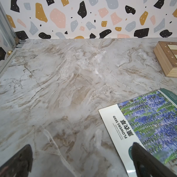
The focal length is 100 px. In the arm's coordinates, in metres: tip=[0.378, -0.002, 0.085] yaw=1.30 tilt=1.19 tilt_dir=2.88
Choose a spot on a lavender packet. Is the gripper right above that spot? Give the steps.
Lavender packet: pixel (157, 122)
Where the gripper would land: (83, 161)
Error right in the picture ≈ 0.138 m
Error up in the picture ≈ 0.057 m
Picture right, in the arm's axes = (cos(yaw), sin(yaw)) = (cos(1.30), sin(1.30)) = (0.267, 0.964)
Picture up, in the arm's axes = (-sin(yaw), cos(yaw)) = (-0.964, 0.267)
Move = error right * picture right + error up * picture up = 0.138 * (0.267, 0.964) + 0.057 * (-0.964, 0.267) = (-0.018, 0.148) m
Target = tip + move = (0.378, -0.002) + (-0.018, 0.148) = (0.360, 0.146) m
Distance to move = sqrt((-0.018)^2 + 0.148^2) = 0.149 m
Lined up (within 0.02 m)? 0.149 >= 0.02, so no
